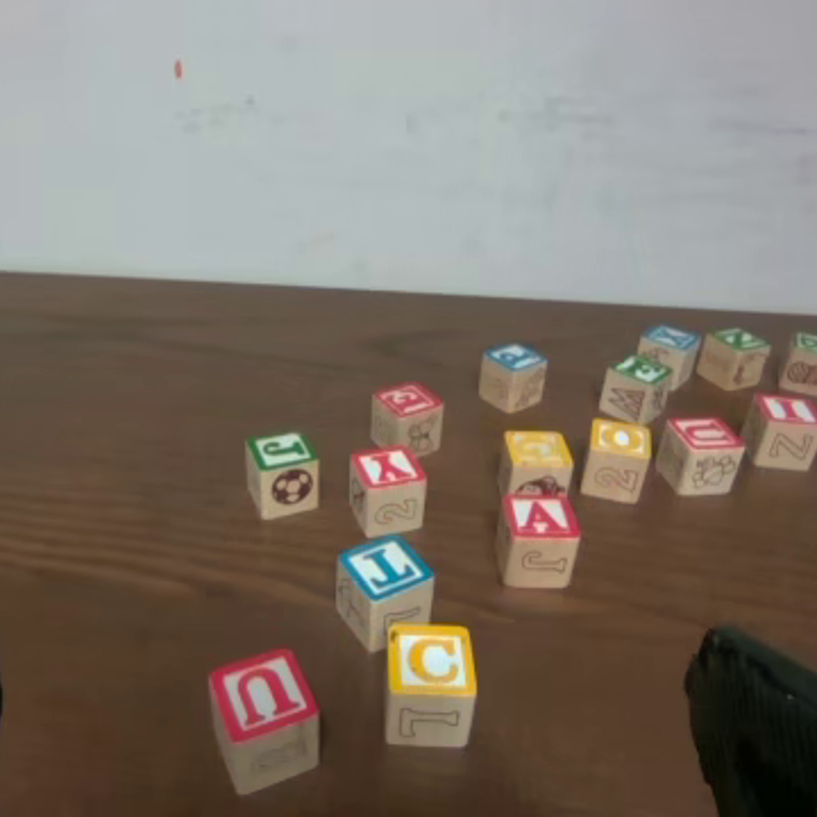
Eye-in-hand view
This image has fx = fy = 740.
Prompt: Is the cube near (382, 575) to the left of the parallel jaws?
Response: No

Prompt: Would 8 cm of travel straight ahead put the fingertips short of the cube near (382, 575)?
Response: Yes

Prompt: The block near (266, 706) remains still. In the picture, must the cube near (382, 575) travel down or up to get to it?
Response: Down

Prompt: In what sideways direction, relative to this photo, does the block near (266, 706) have to be moved to line up with the gripper?
Response: Right

Prompt: Moving 5 cm along the pointing direction, do the gripper's fingertips undershoot the block near (266, 706)?
Response: Yes

